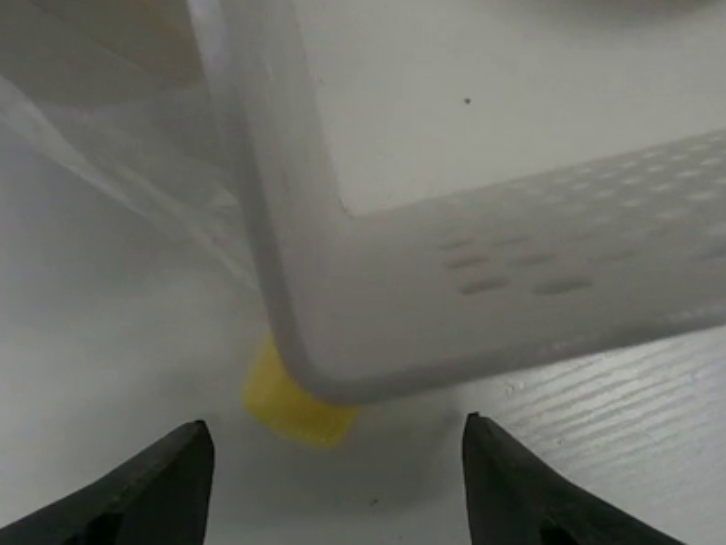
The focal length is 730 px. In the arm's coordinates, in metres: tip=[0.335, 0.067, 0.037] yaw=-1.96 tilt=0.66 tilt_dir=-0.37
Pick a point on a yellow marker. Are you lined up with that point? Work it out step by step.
Yellow marker: pixel (278, 403)
Spot straight below the gripper: (337, 432)
Offset right in the image ≈ -0.012 m
Offset up in the image ≈ 0.007 m
Image right, in the arm's axes = (cos(yaw), sin(yaw)) = (cos(-1.96), sin(-1.96)) = (-0.379, -0.925)
Image up, in the arm's axes = (-sin(yaw), cos(yaw)) = (0.925, -0.379)
Move = offset right × image right + offset up × image up = -0.012 × (-0.379, -0.925) + 0.007 × (0.925, -0.379) = (0.011, 0.008) m
Goal = tip + move = (0.335, 0.067) + (0.011, 0.008) = (0.346, 0.075) m
Distance to move = √(0.011² + 0.008²) = 0.014 m
Lined up (within 0.02 m)? 0.014 < 0.02, so yes
